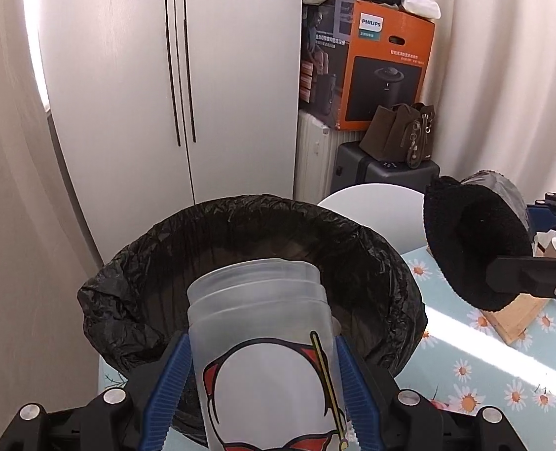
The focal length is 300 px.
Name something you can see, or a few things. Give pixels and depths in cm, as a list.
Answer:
- frosted plastic cup (267,365): 8.3 cm
- daisy tablecloth (507,386): 32.0 cm
- bin (257,231): 34.1 cm

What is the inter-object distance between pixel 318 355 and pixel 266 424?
0.090ft

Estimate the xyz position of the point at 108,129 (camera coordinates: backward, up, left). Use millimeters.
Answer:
(-982, 383, 629)

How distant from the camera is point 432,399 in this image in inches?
12.42

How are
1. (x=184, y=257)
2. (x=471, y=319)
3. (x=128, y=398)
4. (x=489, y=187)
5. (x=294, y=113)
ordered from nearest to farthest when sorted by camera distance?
(x=128, y=398) → (x=489, y=187) → (x=184, y=257) → (x=471, y=319) → (x=294, y=113)

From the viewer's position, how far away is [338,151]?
122.6cm

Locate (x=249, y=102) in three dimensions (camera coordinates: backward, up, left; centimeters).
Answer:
(-117.9, 51.1, 11.1)

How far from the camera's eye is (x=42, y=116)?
0.755 m

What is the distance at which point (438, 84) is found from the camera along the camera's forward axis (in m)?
1.073

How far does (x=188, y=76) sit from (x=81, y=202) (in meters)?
0.672

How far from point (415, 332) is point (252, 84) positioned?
3.797 feet

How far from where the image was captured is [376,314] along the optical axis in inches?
10.70

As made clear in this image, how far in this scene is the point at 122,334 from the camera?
0.585 feet

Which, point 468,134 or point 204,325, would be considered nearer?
point 204,325

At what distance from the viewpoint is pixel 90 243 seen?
4.008 ft

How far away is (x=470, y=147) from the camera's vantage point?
0.998 metres

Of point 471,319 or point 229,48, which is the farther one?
point 229,48

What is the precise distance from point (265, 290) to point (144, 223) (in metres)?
1.334
